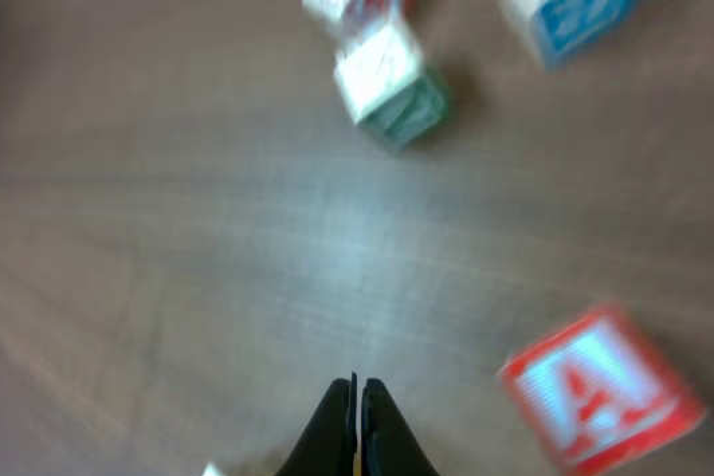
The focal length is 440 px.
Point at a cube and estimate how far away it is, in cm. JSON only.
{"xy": [391, 86], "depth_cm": 15.1}
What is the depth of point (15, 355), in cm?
32.1
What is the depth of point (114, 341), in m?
0.26
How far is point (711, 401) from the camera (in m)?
0.11
